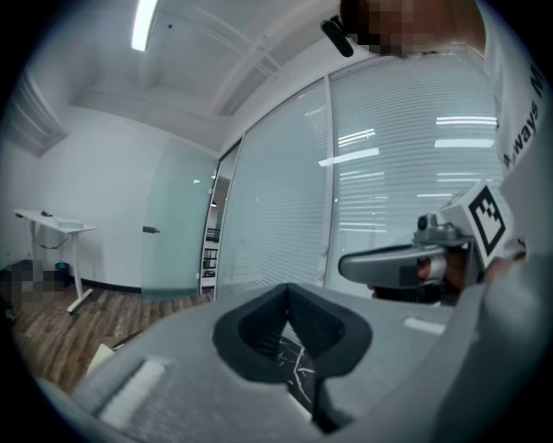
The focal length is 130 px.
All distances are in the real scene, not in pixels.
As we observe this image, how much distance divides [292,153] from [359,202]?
0.497 m

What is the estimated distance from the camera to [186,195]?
5.496ft

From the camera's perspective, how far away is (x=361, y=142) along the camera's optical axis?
0.463m

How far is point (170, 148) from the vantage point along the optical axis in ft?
4.729

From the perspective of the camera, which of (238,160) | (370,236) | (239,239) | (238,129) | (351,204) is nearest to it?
(370,236)

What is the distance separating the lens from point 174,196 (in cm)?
155.5

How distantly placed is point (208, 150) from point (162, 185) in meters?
0.928

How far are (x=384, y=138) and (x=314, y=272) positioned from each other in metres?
0.631

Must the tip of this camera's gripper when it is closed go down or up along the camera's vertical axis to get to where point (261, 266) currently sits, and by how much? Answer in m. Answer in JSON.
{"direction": "down", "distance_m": 0.233}

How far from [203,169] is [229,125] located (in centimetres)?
102.9

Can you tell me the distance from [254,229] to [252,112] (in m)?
1.495

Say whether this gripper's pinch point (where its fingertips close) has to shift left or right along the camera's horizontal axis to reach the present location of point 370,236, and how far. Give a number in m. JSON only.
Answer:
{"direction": "right", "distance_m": 0.307}

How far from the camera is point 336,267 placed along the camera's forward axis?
18.35 inches

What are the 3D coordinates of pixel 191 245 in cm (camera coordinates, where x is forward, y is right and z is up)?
(175.5, -136.9, -39.5)

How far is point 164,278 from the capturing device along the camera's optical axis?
56.23 inches

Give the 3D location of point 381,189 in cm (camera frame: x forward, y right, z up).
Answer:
(39.8, 36.4, 11.0)

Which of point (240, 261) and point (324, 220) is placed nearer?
point (324, 220)

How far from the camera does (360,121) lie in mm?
467

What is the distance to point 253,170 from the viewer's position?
1029mm

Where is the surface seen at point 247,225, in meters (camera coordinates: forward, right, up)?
(0.950, -0.247, -0.044)

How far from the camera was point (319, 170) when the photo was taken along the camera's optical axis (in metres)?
0.589

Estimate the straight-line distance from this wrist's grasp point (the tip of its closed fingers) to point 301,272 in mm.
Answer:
507

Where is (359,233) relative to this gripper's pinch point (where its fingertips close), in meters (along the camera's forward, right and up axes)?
(0.323, 0.280, 0.004)

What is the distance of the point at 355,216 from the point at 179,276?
2318mm

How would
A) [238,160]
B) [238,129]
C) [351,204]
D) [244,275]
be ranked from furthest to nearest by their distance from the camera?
[238,129] → [238,160] → [244,275] → [351,204]

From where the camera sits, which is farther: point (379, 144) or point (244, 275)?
point (244, 275)

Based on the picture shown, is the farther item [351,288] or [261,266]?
[261,266]
